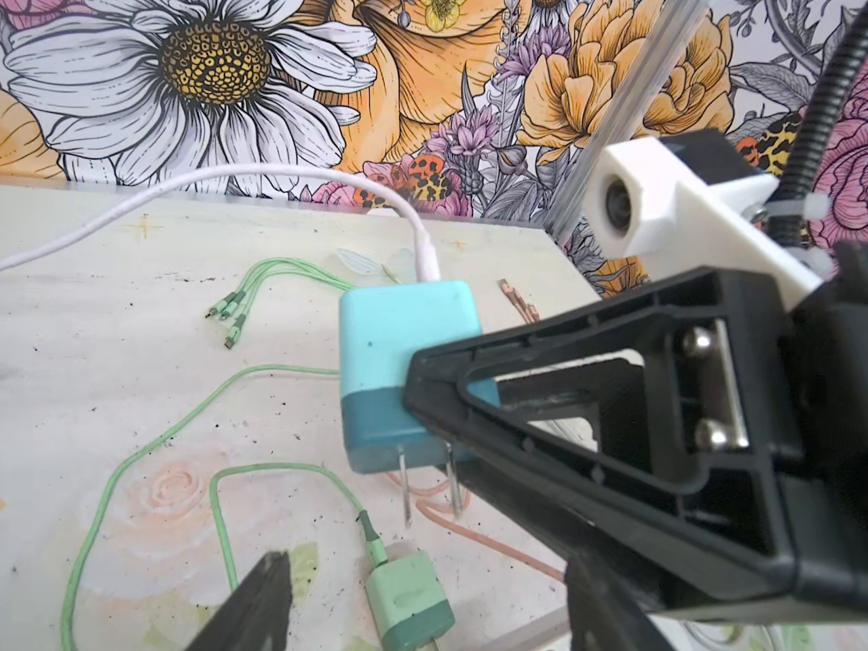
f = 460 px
Does moving the turquoise block-shaped charger plug at [406, 356] to where the small green charger plug at [410, 613] is mean moving it farther from the camera or closer to the camera?
farther
Does the turquoise block-shaped charger plug at [406, 356] sit within 1.2 cm of the gripper's aim axis?
no
When the small green charger plug at [410, 613] is moved to the turquoise block-shaped charger plug at [406, 356], is the motion up or down in the image?
up
